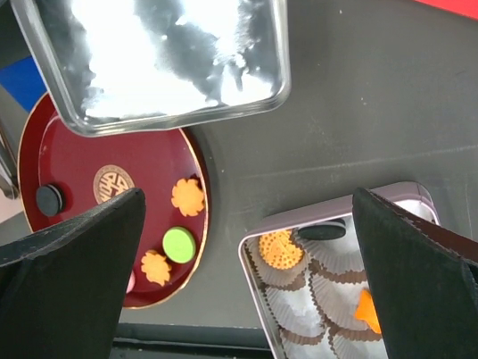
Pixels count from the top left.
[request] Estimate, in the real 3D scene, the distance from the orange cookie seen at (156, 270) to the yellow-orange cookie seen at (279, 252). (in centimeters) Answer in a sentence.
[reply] The actual distance between the orange cookie seen at (156, 270) and the yellow-orange cookie seen at (279, 252) is close to 17.0 cm.
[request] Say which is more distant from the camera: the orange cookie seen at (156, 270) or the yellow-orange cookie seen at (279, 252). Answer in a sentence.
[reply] Of the orange cookie seen at (156, 270) and the yellow-orange cookie seen at (279, 252), the one with the larger depth is the orange cookie.
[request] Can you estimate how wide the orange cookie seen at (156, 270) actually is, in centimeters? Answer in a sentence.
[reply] A gripper closing on the orange cookie seen at (156, 270) needs an opening of about 4.4 cm.
